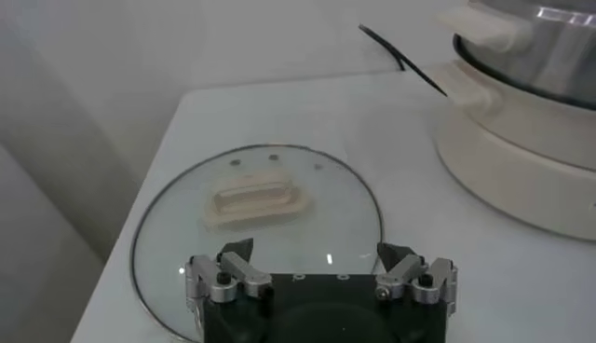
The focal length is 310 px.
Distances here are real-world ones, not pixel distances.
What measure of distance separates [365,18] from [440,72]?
287 millimetres

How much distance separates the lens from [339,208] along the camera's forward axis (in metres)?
0.356

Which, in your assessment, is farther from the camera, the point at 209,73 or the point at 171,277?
the point at 209,73

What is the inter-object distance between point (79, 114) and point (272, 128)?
1.368 ft

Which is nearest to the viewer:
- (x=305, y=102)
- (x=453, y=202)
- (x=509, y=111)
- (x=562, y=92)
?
(x=562, y=92)

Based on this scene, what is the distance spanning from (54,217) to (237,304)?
66.9 centimetres

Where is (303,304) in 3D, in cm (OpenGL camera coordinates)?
(0.2, -5.8, -14.0)

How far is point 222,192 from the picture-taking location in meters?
0.325

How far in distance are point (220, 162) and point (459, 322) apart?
0.330 m

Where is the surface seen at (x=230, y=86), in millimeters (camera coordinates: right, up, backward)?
(-136, 182, -618)

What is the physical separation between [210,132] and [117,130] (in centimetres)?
28.4

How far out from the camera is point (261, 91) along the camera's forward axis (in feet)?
1.954

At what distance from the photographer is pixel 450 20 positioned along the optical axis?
0.287 metres

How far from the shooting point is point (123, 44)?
1.783 ft

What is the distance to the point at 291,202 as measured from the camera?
335mm

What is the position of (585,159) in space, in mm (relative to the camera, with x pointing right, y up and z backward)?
(253, 15, -268)

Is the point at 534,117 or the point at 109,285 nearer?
the point at 534,117

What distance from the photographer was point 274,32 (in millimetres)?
562

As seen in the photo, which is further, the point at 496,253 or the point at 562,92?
the point at 496,253

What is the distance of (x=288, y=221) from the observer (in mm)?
344

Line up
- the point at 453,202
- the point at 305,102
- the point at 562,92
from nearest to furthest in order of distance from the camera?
1. the point at 562,92
2. the point at 453,202
3. the point at 305,102

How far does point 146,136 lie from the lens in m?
0.663

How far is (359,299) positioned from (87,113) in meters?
0.679
